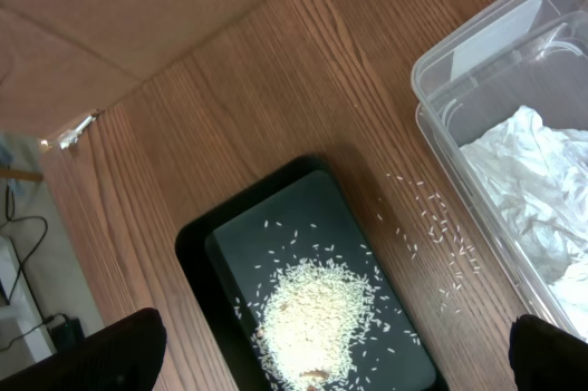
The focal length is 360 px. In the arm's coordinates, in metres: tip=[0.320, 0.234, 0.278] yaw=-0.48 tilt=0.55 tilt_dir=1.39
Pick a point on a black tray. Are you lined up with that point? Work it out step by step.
Black tray: pixel (224, 244)
Spot straight below the gripper: (386, 253)
Gap right in the image ≈ -0.181 m
Gap up in the image ≈ 0.005 m
Image right, in the arm's axes = (cos(yaw), sin(yaw)) = (cos(-0.48), sin(-0.48)) = (0.887, -0.462)
Image up, in the arm's axes = (-sin(yaw), cos(yaw)) = (0.462, 0.887)
Move = gap right × image right + gap up × image up = -0.181 × (0.887, -0.462) + 0.005 × (0.462, 0.887) = (-0.158, 0.088) m
Goal = tip + move = (0.320, 0.234) + (-0.158, 0.088) = (0.162, 0.322) m
Distance to move = √((-0.158)² + 0.088²) = 0.181 m
Lined up (within 0.02 m)? 0.181 ≥ 0.02, so no
